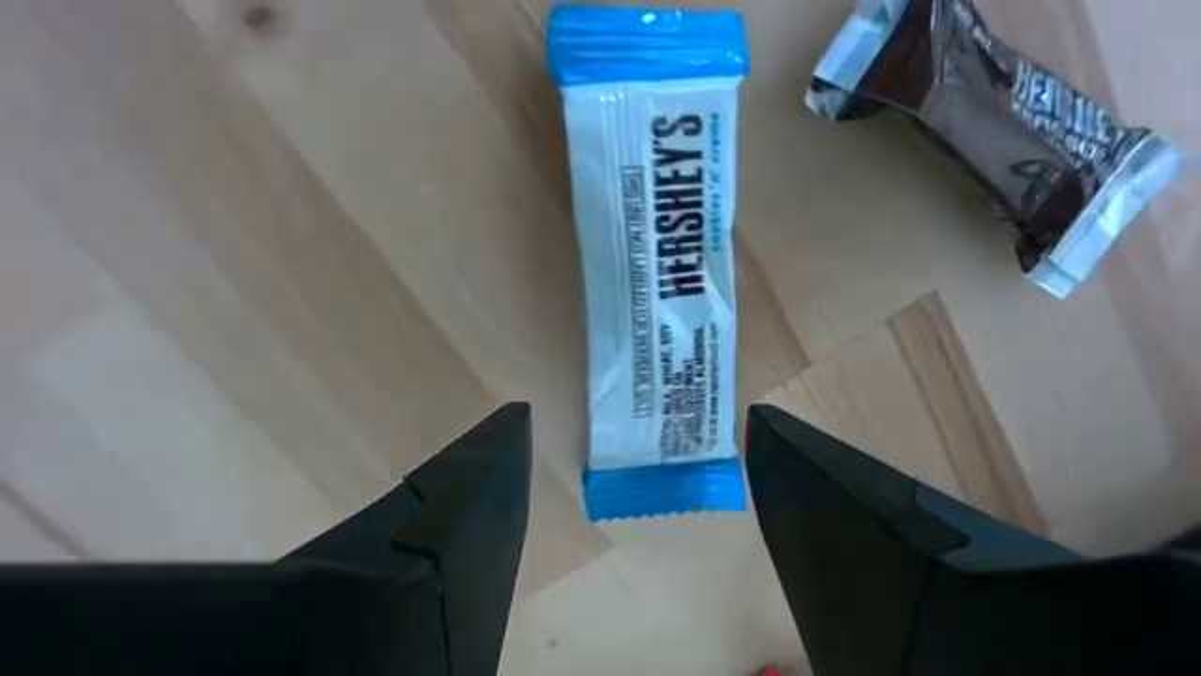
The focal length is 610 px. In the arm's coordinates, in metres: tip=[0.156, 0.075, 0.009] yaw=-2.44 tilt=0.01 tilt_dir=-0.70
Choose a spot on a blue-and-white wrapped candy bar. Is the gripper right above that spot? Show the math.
Blue-and-white wrapped candy bar: pixel (655, 282)
Where the gripper would land: (653, 425)
Offset right in the image ≈ 0.000 m
Offset up in the image ≈ 0.028 m
Image right, in the arm's axes = (cos(yaw), sin(yaw)) = (cos(-2.44), sin(-2.44)) = (-0.764, -0.645)
Image up, in the arm's axes = (-sin(yaw), cos(yaw)) = (0.645, -0.764)
Move = offset right × image right + offset up × image up = 0.000 × (-0.764, -0.645) + 0.028 × (0.645, -0.764) = (0.018, -0.021) m
New position = tip + move = (0.156, 0.075) + (0.018, -0.021) = (0.174, 0.054) m
Distance to move = √(0.018² + (-0.021)²) = 0.028 m
Lined up (within 0.02 m)? 0.028 ≥ 0.02, so no
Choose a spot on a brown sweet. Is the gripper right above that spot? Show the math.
Brown sweet: pixel (993, 130)
Where the gripper would land: (653, 425)
Offset right in the image ≈ 0.055 m
Offset up in the image ≈ 0.053 m
Image right, in the arm's axes = (cos(yaw), sin(yaw)) = (cos(-2.44), sin(-2.44)) = (-0.764, -0.645)
Image up, in the arm's axes = (-sin(yaw), cos(yaw)) = (0.645, -0.764)
Move = offset right × image right + offset up × image up = 0.055 × (-0.764, -0.645) + 0.053 × (0.645, -0.764) = (-0.008, -0.076) m
New position = tip + move = (0.156, 0.075) + (-0.008, -0.076) = (0.148, -0.001) m
Distance to move = √((-0.008)² + (-0.076)²) = 0.076 m
Lined up (within 0.02 m)? 0.076 ≥ 0.02, so no
